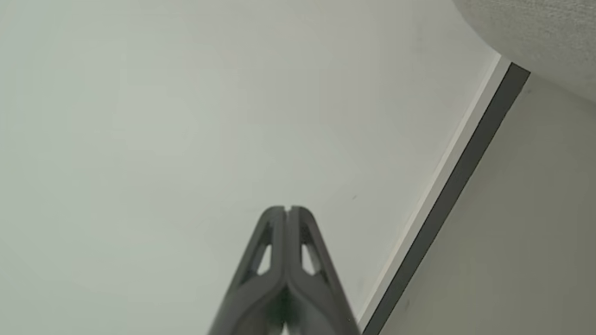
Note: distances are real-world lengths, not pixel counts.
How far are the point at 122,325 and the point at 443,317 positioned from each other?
25.45 inches

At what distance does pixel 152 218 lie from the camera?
752 millimetres

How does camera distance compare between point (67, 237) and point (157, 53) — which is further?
point (67, 237)

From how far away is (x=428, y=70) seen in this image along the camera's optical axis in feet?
2.271

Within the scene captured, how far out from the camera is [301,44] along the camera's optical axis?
64.8cm

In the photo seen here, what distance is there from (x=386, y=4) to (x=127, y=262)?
25.07 inches

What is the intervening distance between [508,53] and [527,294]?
0.399 m

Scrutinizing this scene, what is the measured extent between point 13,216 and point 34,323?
0.261 metres

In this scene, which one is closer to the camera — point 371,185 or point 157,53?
point 157,53

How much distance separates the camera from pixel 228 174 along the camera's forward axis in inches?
28.81

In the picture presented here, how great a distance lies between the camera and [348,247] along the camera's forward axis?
32.96 inches

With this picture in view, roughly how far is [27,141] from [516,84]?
0.798 m

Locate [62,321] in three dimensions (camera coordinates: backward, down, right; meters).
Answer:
(-0.834, 0.315, -0.482)

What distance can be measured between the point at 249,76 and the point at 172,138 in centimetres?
16.2

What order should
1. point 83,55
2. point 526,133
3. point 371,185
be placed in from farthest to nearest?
1. point 371,185
2. point 526,133
3. point 83,55

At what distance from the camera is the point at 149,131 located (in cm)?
67.9

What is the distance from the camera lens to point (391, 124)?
727 millimetres

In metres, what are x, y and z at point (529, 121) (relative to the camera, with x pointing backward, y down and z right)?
(-0.696, -0.075, 0.376)

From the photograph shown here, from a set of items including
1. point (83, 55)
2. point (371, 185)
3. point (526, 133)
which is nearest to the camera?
point (83, 55)

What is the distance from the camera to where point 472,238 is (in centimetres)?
75.4

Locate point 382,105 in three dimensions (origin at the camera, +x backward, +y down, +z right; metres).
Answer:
(-0.710, -0.101, 0.138)

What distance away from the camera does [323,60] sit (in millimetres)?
662

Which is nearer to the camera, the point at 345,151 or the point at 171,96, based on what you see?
the point at 171,96
